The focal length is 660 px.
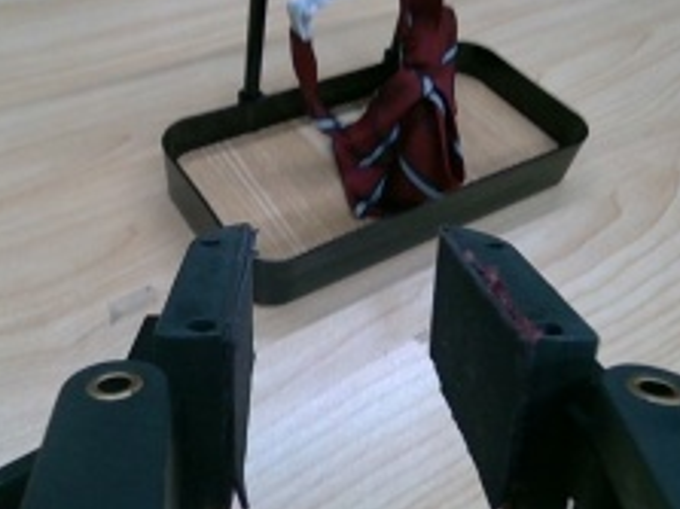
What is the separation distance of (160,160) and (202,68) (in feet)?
0.27

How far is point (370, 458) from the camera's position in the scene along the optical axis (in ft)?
0.79

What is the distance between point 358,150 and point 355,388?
4.66 inches

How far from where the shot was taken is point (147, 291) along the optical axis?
0.898 feet

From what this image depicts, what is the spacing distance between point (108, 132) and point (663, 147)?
1.011ft

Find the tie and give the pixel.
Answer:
[410,108]

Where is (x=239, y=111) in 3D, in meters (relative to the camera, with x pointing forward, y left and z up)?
(0.320, 0.050, 0.070)

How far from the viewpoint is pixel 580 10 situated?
488 millimetres

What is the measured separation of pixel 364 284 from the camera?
293 mm

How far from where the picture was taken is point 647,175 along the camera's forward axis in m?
0.37

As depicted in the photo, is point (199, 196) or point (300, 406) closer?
point (300, 406)

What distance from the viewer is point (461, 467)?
244mm

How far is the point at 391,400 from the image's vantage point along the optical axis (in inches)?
10.14

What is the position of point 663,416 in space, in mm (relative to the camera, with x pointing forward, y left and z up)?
(67, -31, -16)

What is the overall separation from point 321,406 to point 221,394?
0.597 ft

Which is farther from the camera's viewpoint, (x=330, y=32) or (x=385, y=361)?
(x=330, y=32)

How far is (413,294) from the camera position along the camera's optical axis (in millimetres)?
294
